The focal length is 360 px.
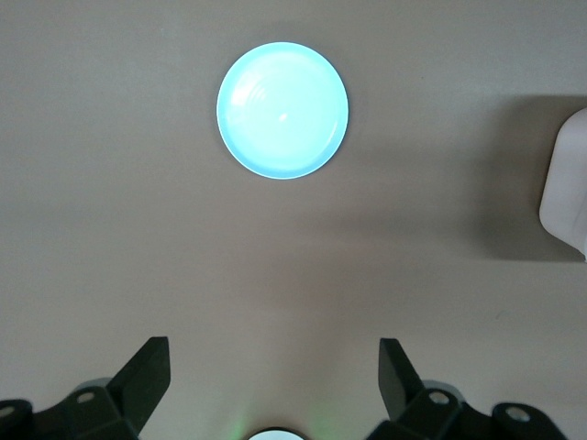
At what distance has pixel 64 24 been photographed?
48.4 centimetres

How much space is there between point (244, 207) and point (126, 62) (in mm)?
264

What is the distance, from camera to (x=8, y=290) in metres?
0.598

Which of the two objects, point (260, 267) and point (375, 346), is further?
point (375, 346)

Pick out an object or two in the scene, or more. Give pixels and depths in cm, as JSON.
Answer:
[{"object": "white box", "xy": [567, 182], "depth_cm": 48.2}, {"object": "empty light blue plate", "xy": [282, 111], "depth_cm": 51.1}]

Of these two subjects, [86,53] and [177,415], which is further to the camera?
[177,415]

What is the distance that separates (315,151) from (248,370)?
0.410 meters

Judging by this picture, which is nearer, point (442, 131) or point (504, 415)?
point (504, 415)

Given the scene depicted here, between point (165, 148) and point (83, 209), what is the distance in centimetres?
17.0

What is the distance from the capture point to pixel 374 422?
0.679 metres

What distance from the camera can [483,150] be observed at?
1.747 feet

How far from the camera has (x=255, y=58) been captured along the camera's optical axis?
0.486m

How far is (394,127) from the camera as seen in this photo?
20.60 inches

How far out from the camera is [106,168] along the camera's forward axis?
540mm

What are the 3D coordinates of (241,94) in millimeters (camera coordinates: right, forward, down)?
(-78, 503, -183)

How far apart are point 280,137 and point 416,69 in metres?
0.216

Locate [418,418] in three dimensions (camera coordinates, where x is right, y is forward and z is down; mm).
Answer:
(33, 96, 53)

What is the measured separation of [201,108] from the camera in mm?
515
